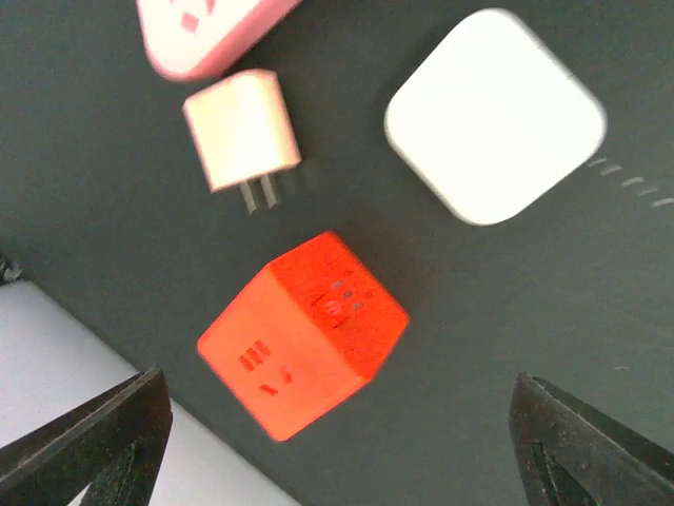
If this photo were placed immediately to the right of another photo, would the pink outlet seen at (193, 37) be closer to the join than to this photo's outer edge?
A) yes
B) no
A
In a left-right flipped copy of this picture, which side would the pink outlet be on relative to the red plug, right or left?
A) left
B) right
B
